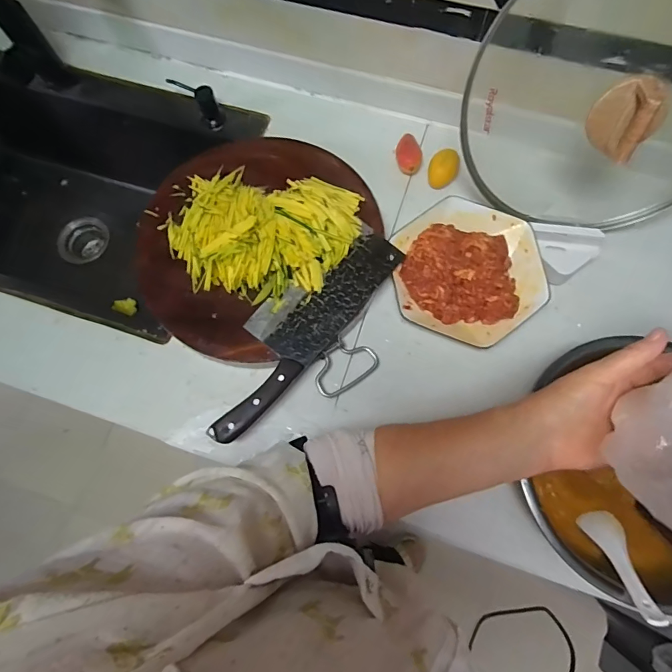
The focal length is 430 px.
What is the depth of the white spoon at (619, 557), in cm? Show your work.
Edges: (590, 512), (669, 626)
True span parallel to the image plane ≈ 13.8 cm
Span in pixels = √((669 - 590)² + (626 - 512)²) = 139 px
Depth = focal length × true span / span in pixels = 430 × 13.8 / 139 = 42.7 cm
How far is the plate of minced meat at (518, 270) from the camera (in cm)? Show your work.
Edges: (393, 275), (546, 275)
True span parallel to the image plane ≈ 20.2 cm
Span in pixels = 546 - 393 = 153 px
Depth = focal length × true span / span in pixels = 430 × 20.2 / 153 = 56.8 cm
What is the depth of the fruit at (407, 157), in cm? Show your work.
Edges: (408, 133), (408, 176)
True span parallel to the image plane ≈ 6.3 cm
Span in pixels = 176 - 133 = 43 px
Depth = focal length × true span / span in pixels = 430 × 6.3 / 43 = 63.0 cm
